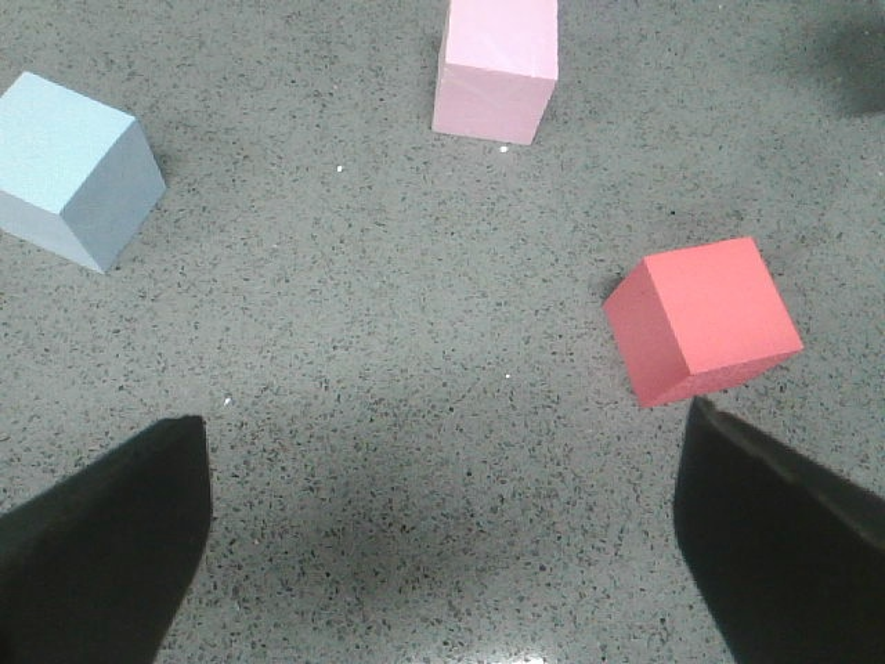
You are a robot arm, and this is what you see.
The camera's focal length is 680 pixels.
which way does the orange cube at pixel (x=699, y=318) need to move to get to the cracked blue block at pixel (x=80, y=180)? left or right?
left
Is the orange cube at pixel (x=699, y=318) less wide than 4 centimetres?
nope
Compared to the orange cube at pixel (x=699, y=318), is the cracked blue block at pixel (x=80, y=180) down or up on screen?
up
